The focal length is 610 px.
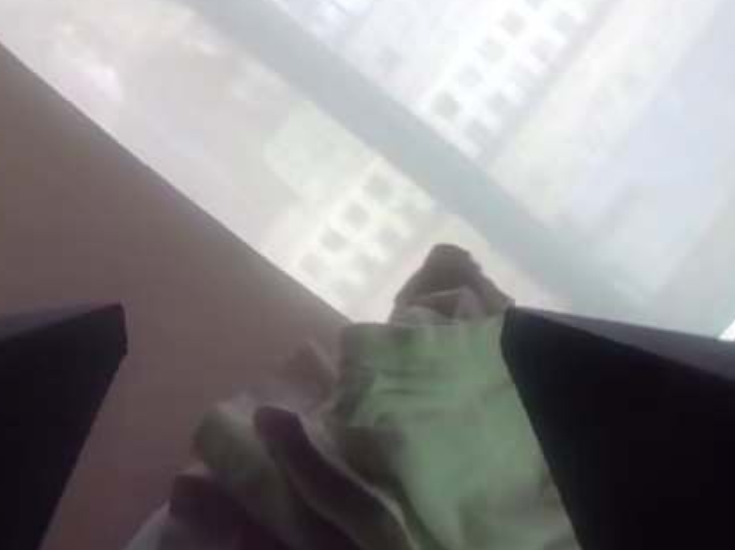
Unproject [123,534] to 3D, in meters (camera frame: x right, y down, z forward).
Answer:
(-0.102, 0.119, 0.235)

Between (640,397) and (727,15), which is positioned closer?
(640,397)

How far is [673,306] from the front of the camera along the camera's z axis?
0.75m

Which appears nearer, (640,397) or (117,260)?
(640,397)

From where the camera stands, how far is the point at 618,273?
73.0 centimetres

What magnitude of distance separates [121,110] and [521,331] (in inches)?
26.39

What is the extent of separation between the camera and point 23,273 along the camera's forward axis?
31.3 centimetres

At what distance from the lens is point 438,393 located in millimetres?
189

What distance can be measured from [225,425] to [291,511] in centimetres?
3.8

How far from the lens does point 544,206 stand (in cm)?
70.1

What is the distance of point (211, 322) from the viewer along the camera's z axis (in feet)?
1.40

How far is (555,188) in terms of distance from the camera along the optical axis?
27.28 inches

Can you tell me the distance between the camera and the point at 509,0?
61.6 centimetres

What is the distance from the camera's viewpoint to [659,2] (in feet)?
2.00

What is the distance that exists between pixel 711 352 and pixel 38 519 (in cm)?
9.3

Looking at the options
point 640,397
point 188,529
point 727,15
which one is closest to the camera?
point 640,397

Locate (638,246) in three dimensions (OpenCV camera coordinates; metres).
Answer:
(0.343, -0.025, 0.718)

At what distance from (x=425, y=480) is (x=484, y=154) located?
55.4 cm

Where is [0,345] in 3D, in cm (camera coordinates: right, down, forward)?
(-4.5, 1.1, 6.6)

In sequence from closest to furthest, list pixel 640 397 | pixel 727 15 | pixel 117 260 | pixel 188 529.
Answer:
pixel 640 397 < pixel 188 529 < pixel 117 260 < pixel 727 15

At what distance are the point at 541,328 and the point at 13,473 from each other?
82 mm

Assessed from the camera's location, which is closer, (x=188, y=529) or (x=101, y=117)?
(x=188, y=529)

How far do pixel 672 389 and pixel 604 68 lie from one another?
671 millimetres
